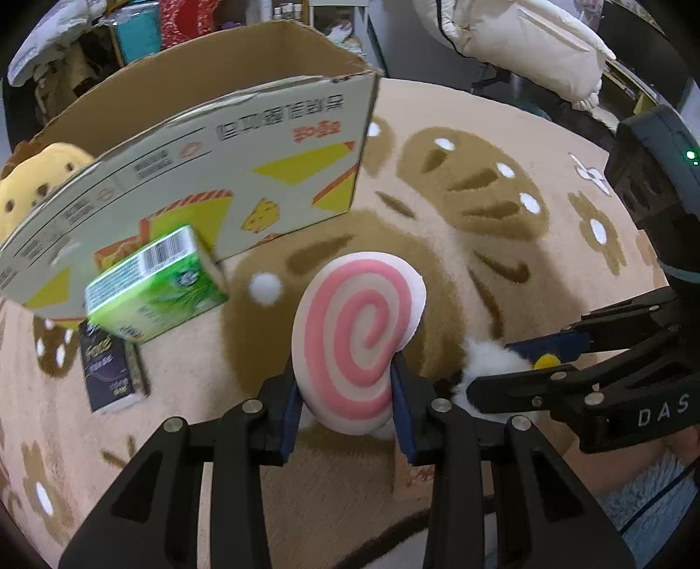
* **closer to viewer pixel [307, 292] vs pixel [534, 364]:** pixel [307, 292]
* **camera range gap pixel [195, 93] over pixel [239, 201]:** 1.1 inches
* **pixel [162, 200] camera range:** 3.8 inches
